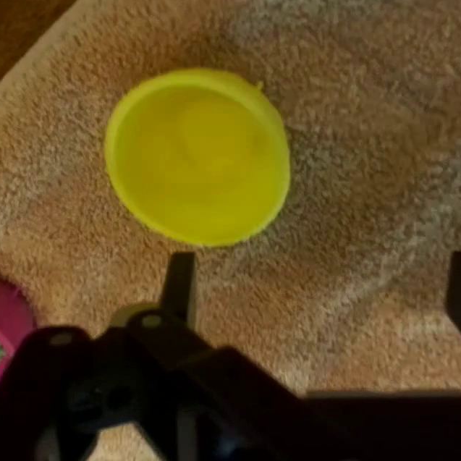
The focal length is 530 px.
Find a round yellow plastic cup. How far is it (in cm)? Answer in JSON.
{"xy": [195, 143], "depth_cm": 19.4}
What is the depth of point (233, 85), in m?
0.165
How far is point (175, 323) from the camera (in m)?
0.118
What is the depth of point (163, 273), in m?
0.236
